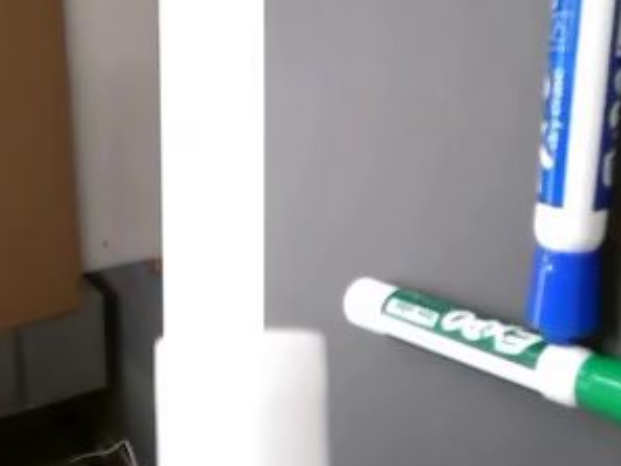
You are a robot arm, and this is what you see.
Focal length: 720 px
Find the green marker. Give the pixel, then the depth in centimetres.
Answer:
(517,356), 22 centimeters
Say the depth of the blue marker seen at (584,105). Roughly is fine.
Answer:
I'd say 18 centimeters.
